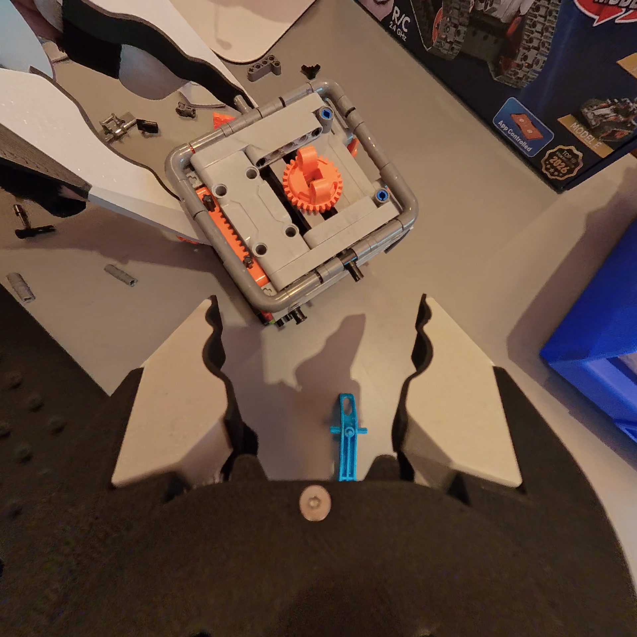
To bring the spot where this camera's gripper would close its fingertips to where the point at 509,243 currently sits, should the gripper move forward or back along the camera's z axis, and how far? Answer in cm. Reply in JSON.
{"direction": "forward", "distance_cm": 9.3}

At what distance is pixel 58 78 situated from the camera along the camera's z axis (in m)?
0.241

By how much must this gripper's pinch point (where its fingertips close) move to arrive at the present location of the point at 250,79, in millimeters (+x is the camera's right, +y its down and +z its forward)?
(-65, -212, 101)

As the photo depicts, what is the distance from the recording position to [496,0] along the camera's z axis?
203 mm

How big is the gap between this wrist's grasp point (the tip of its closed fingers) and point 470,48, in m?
0.271

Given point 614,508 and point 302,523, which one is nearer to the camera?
point 302,523

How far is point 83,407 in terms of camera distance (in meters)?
0.184

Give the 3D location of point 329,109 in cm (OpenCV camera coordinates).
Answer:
(0.5, -10.1, 13.0)

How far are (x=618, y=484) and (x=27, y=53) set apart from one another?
0.453 meters

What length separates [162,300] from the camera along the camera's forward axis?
21.5 cm

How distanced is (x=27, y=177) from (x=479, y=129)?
13.54 inches

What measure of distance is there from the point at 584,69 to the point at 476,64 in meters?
0.082

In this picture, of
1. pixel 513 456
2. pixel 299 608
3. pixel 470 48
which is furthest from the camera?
pixel 470 48

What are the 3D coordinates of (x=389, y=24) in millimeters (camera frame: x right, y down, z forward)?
(72, -298, 271)

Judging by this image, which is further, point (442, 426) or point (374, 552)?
point (442, 426)

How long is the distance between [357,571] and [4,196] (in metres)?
0.348

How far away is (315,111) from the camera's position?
5.10 inches

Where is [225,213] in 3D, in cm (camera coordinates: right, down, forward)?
(-4.1, -4.7, 11.9)

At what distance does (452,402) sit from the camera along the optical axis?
7.4 centimetres

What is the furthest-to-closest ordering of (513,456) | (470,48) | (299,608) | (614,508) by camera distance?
(470,48), (614,508), (513,456), (299,608)

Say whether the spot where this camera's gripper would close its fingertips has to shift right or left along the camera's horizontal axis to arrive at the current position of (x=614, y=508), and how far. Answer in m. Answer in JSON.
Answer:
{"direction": "right", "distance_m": 0.234}

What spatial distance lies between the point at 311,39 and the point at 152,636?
0.398 metres

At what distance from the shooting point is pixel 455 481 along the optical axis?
60mm

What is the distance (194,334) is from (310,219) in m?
0.074

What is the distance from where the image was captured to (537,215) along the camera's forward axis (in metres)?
0.252

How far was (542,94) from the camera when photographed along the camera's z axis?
0.218 meters

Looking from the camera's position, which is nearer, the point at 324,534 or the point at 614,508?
the point at 324,534
